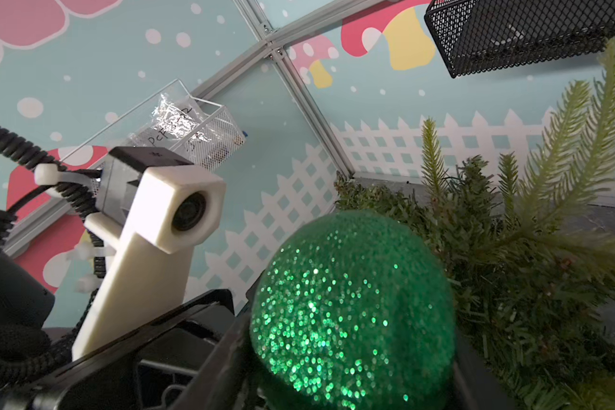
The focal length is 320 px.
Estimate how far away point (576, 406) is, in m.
0.17
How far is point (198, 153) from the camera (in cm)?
58.2
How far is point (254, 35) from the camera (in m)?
0.80
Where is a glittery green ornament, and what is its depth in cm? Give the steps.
Location: (353, 326)
Edge pixels: (250, 331), (454, 331)
Span in pixels = 454 - 250 = 204 px
Real span ≈ 4.9 cm
Distance = focal length × real span / span in pixels = 320 × 4.9 / 204 = 7.7 cm
